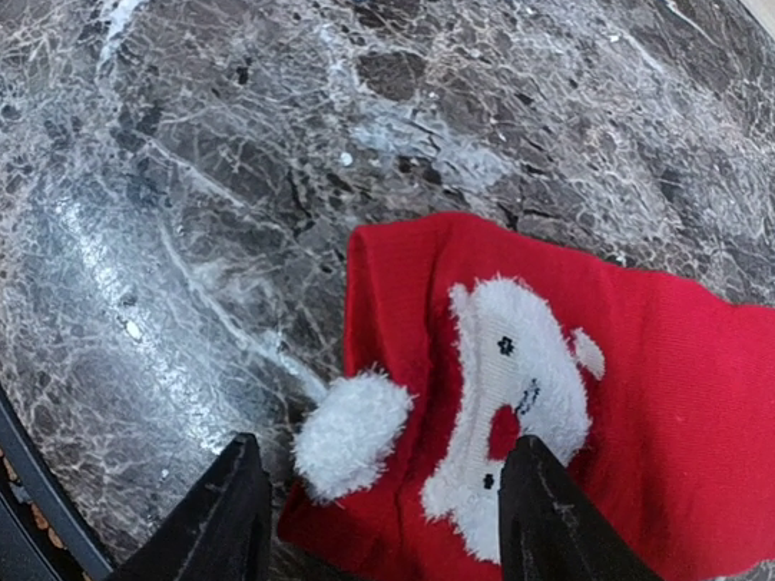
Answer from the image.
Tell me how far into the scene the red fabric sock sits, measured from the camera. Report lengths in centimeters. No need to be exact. 10 cm
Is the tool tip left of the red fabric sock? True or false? true
